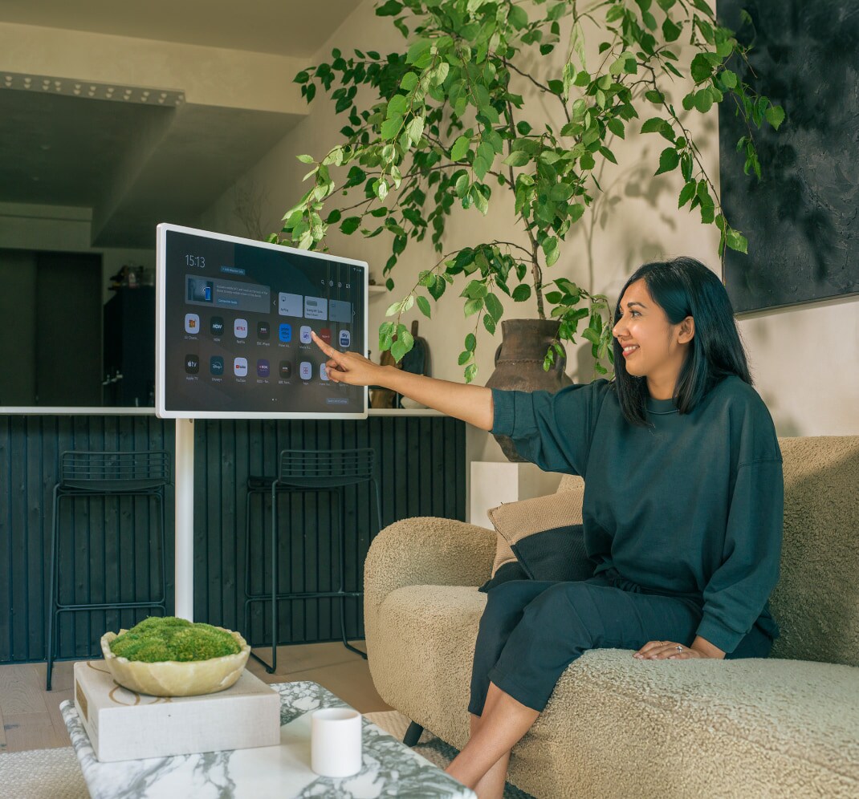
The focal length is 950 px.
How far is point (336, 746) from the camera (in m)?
1.19
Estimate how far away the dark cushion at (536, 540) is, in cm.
227.0
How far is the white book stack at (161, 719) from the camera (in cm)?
126.9
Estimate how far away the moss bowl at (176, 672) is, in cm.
129.7
